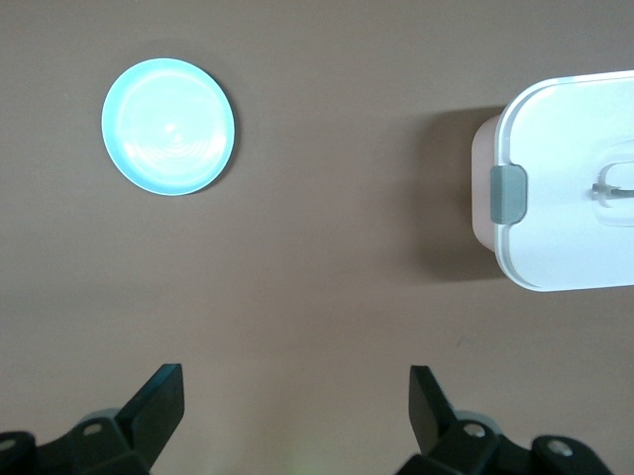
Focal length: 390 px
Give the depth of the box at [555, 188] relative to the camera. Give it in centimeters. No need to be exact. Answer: 42 centimeters
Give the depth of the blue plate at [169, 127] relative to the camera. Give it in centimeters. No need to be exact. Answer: 54 centimeters
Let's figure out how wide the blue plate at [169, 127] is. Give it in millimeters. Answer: 188 millimeters
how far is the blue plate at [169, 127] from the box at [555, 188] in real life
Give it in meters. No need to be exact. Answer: 0.50 meters
